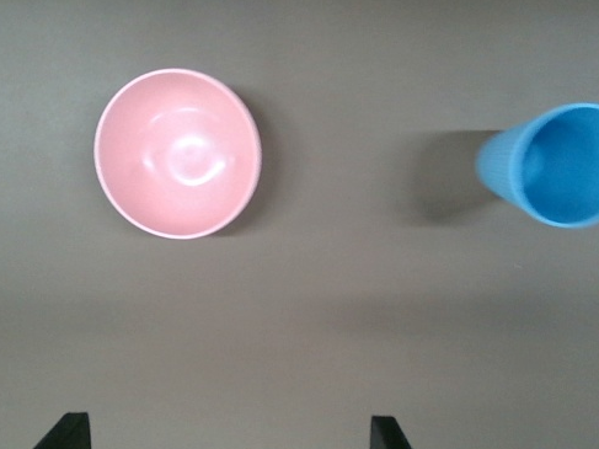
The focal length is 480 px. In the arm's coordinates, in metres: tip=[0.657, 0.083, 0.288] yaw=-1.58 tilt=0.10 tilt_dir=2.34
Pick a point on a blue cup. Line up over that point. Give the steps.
Blue cup: at (563, 164)
Going straight down, the gripper lands at: (273, 258)
Error right in the image ≈ 0.241 m
Error up in the image ≈ 0.085 m
Image right, in the arm's axes = (cos(yaw), sin(yaw)) = (cos(-1.58), sin(-1.58)) = (-0.009, -1.000)
Image up, in the arm's axes = (-sin(yaw), cos(yaw)) = (1.000, -0.009)
Move = error right × image right + error up × image up = 0.241 × (-0.009, -1.000) + 0.085 × (1.000, -0.009) = (0.083, -0.242) m
New position = tip + move = (0.657, 0.083) + (0.083, -0.242) = (0.740, -0.159) m
Length of the move = √(0.083² + (-0.242)²) = 0.256 m
Lined up before moving (within 0.02 m)? 0.256 ≥ 0.02, so no
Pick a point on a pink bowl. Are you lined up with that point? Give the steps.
Pink bowl: at (177, 153)
Going straight down, the gripper lands at: (273, 258)
Error right in the image ≈ -0.083 m
Error up in the image ≈ 0.099 m
Image right, in the arm's axes = (cos(yaw), sin(yaw)) = (cos(-1.58), sin(-1.58)) = (-0.009, -1.000)
Image up, in the arm's axes = (-sin(yaw), cos(yaw)) = (1.000, -0.009)
Move = error right × image right + error up × image up = -0.083 × (-0.009, -1.000) + 0.099 × (1.000, -0.009) = (0.100, 0.082) m
New position = tip + move = (0.657, 0.083) + (0.100, 0.082) = (0.757, 0.165) m
Length of the move = √(0.100² + 0.082²) = 0.129 m
Lined up (within 0.02 m)? 0.129 ≥ 0.02, so no
